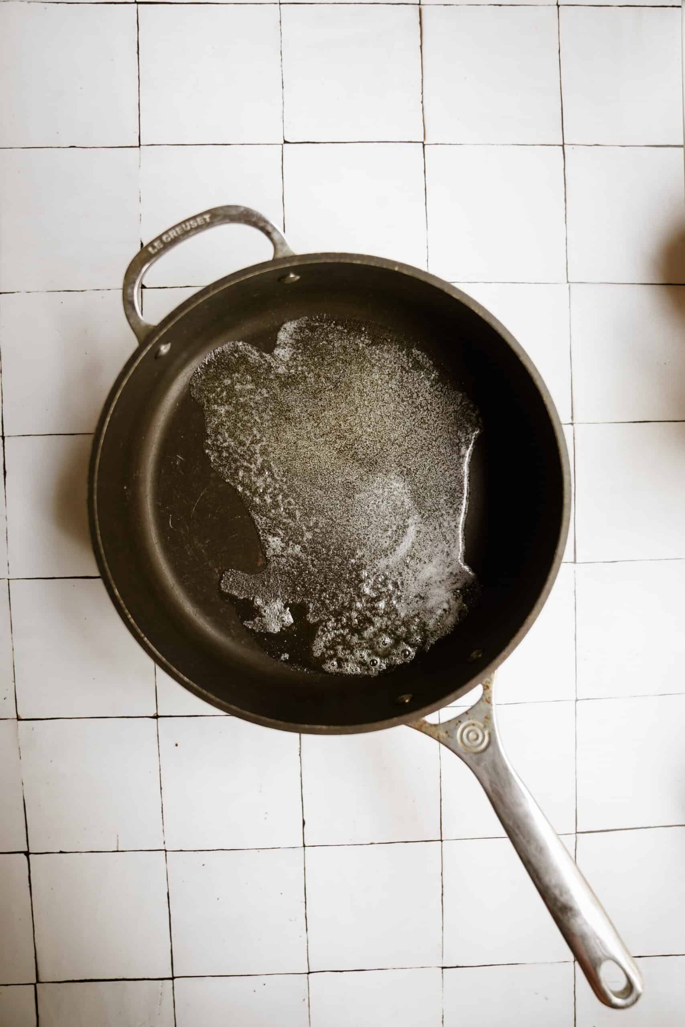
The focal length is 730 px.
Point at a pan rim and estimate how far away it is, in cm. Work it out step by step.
Position in the image: (153, 343)
Edges: (293, 257), (354, 733)
Span in pixels = sqrt((354 - 293)**2 + (733 - 257)**2) = 480 px
Actual span ~ 26.7 cm
Depth = focal length * actual span / span in pixels = 730 * 26.7 / 480 = 40.6 cm
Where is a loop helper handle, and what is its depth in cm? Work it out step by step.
Position in the image: (179, 237)
Edges: (123, 293), (257, 213)
Span in pixels = sqrt((257 - 123)**2 + (293 - 213)**2) = 156 px
Actual span ~ 8.5 cm
Depth = focal length * actual span / span in pixels = 730 * 8.5 / 156 = 39.8 cm
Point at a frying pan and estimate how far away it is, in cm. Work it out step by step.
Position in the image: (218, 533)
Edges: (150, 244), (637, 995)
Span in pixels = sqrt((637 - 150)**2 + (995 - 244)**2) = 895 px
Actual span ~ 57.9 cm
Depth = focal length * actual span / span in pixels = 730 * 57.9 / 895 = 47.2 cm
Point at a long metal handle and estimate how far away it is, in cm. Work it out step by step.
Position in the image: (539, 851)
Edges: (459, 716), (632, 1002)
Span in pixels = sqrt((632 - 459)**2 + (1002 - 716)**2) = 334 px
Actual span ~ 18.4 cm
Depth = focal length * actual span / span in pixels = 730 * 18.4 / 334 = 40.2 cm
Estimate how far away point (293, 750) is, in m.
0.513
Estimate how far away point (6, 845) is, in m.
0.516
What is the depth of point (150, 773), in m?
0.512
